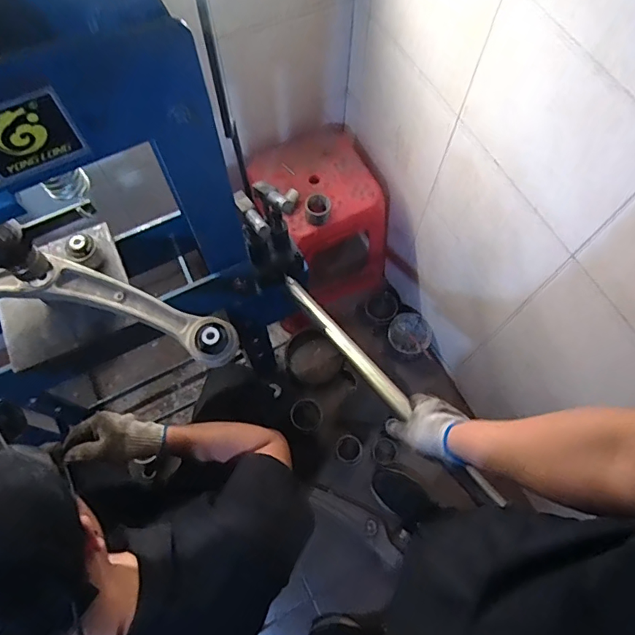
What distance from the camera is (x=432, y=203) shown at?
1.014 meters

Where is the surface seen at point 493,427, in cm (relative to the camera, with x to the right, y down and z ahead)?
(20.3, 12.7, 54.5)

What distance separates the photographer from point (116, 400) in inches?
50.68

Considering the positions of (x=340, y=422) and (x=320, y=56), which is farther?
(x=340, y=422)

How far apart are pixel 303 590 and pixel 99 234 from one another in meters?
0.953

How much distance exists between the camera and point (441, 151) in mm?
912

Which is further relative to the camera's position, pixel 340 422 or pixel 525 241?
pixel 340 422

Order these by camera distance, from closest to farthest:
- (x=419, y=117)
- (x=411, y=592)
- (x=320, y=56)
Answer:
(x=411, y=592) < (x=419, y=117) < (x=320, y=56)

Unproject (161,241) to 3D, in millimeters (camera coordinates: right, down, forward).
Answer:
(-273, -134, 825)

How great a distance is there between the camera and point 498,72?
0.709m

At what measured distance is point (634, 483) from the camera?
37.3 centimetres

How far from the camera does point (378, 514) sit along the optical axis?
118.0 centimetres

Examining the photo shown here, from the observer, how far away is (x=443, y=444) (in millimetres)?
594

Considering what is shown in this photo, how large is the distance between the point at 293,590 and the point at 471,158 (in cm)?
106.6

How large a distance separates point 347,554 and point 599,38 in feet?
3.696

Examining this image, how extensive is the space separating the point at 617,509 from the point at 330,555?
928 millimetres

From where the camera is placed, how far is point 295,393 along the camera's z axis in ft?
4.130

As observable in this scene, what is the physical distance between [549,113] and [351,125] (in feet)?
1.920

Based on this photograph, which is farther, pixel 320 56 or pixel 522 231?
pixel 320 56

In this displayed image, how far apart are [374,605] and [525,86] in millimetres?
1125

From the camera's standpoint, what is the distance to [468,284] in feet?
3.239

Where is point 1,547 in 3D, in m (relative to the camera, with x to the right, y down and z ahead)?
(-0.270, 0.197, 0.403)

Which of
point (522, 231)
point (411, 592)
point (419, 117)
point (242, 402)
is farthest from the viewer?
point (242, 402)
